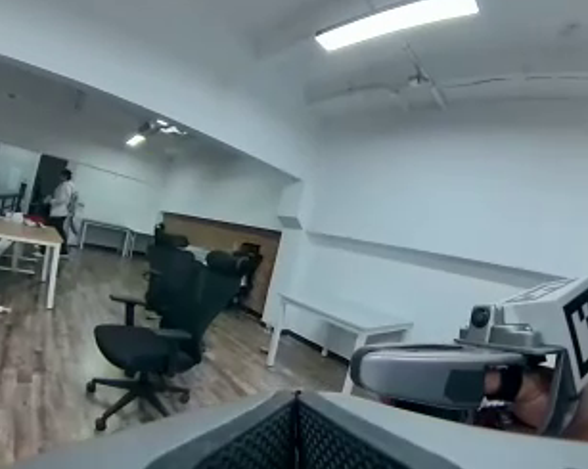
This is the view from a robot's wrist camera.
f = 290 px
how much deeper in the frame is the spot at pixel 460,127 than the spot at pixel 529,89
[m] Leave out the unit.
0.56
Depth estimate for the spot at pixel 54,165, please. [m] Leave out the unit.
5.17
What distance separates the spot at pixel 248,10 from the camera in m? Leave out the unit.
2.49
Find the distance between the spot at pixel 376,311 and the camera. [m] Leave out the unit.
2.95
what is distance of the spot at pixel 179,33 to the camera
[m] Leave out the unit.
2.46
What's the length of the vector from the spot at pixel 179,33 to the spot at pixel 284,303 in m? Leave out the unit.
2.88
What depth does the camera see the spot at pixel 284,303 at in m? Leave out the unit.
2.75
